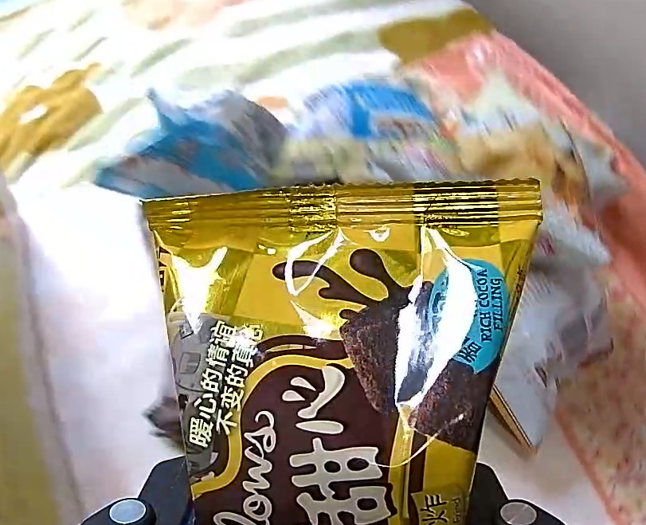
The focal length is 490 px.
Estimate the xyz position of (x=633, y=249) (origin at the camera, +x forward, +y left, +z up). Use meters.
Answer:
(0.284, -0.210, 0.012)

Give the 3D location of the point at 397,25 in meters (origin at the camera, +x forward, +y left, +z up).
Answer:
(0.787, -0.130, 0.421)

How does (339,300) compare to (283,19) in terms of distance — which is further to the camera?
(283,19)

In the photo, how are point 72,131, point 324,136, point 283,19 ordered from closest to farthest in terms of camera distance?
point 324,136
point 72,131
point 283,19

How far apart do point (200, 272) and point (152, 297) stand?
0.22 meters

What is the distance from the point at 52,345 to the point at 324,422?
0.25 m

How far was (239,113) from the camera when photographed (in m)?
0.29

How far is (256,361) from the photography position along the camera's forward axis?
0.257 feet

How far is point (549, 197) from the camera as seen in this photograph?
206 mm

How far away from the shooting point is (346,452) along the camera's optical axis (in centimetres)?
7.3

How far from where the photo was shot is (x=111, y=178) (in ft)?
0.85

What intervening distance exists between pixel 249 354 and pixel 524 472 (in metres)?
0.21

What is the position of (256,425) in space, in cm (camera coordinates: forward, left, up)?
(7.5, 1.1, -2.6)

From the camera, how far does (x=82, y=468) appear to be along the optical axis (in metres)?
0.22

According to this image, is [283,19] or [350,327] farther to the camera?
[283,19]

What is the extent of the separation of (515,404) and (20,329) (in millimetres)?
262

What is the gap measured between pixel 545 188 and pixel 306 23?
28.28 inches

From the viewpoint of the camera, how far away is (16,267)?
260 mm

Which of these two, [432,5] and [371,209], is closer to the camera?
[371,209]

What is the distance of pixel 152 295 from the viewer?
11.38 inches

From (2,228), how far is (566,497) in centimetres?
35.9

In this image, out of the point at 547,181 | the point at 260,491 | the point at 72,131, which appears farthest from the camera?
the point at 72,131

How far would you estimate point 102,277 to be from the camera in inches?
11.69
